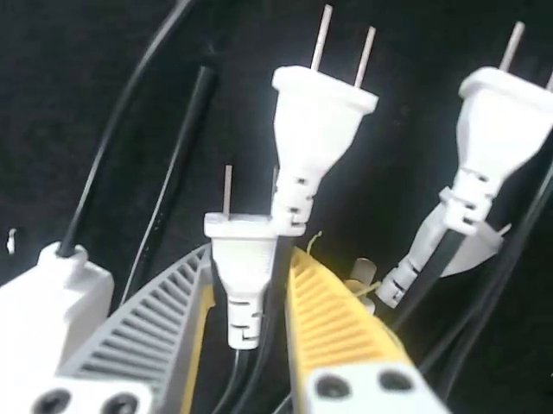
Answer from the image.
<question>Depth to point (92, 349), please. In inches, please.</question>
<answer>approx. 3 inches</answer>
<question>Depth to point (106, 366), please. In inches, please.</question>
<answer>approx. 3 inches</answer>
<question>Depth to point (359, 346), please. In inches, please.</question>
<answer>approx. 3 inches</answer>
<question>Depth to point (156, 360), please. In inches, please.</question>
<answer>approx. 3 inches</answer>
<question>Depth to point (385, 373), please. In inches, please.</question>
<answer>approx. 3 inches</answer>
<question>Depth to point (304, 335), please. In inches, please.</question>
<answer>approx. 4 inches</answer>
